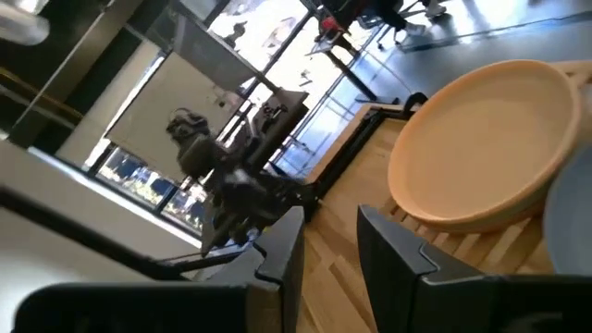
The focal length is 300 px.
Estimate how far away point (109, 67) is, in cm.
318.0
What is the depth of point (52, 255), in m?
2.839
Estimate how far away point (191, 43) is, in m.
1.223
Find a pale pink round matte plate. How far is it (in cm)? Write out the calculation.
Location: (484, 144)
Opposite edges: (434, 226), (533, 61)
Size in pixels = sqrt((533 - 434)**2 + (226 - 61)**2) = 192 px
True size ~ 18.2 cm
Distance = focal length * true size / size in pixels = 300 * 18.2 / 192 = 28.4 cm
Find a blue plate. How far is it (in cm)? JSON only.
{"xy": [568, 208], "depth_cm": 20.5}
